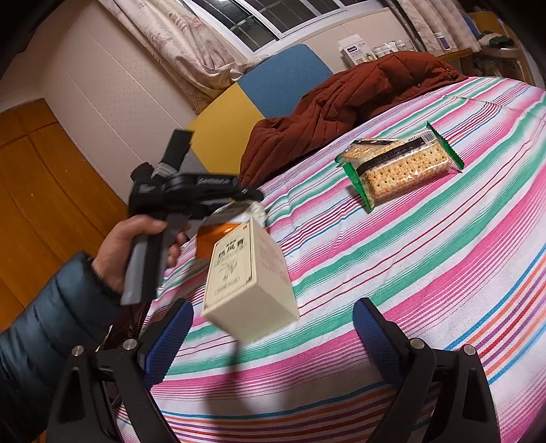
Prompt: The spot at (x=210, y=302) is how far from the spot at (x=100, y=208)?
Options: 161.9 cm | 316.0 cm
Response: 161.9 cm

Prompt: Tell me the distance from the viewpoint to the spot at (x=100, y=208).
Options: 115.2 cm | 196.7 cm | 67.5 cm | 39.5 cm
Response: 115.2 cm

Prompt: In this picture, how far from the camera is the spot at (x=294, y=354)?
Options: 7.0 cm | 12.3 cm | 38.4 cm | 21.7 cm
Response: 12.3 cm

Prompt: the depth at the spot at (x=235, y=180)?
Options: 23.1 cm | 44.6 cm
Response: 23.1 cm

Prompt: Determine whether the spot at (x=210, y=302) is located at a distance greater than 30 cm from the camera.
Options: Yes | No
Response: No

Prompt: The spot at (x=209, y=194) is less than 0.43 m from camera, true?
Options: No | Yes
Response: Yes

